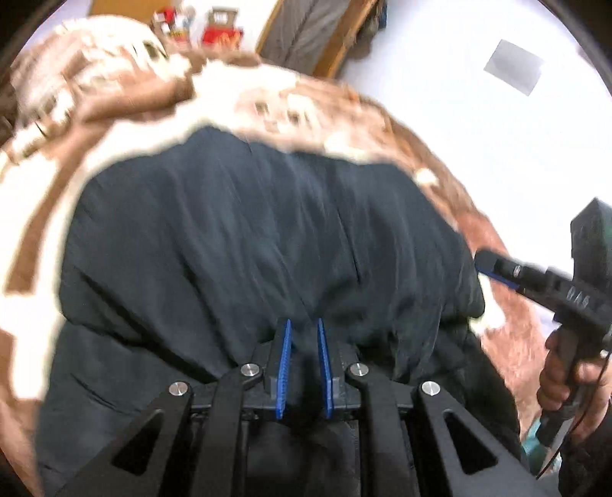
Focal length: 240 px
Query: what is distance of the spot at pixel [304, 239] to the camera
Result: It's about 16.2 cm away.
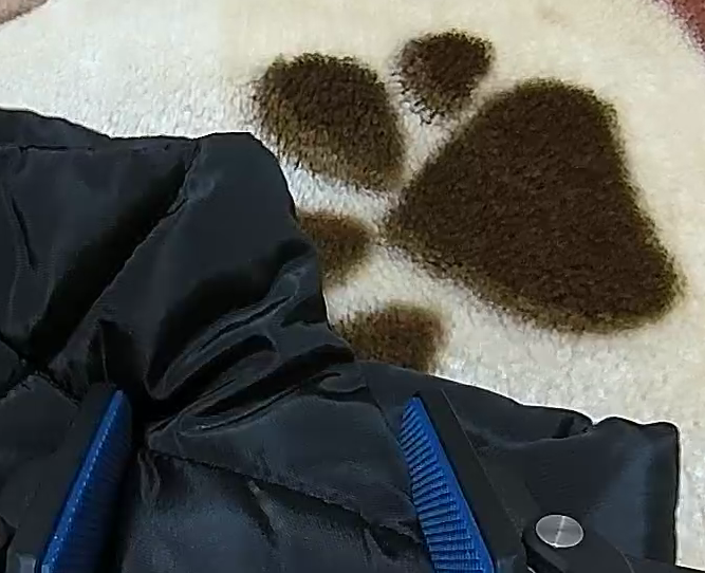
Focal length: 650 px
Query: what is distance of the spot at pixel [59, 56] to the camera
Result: It's about 17.7 cm away.
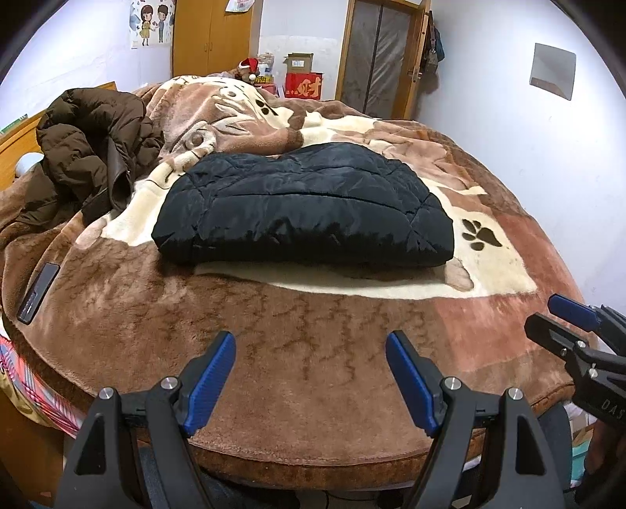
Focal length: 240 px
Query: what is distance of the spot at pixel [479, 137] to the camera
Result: It's about 132.1 cm away.
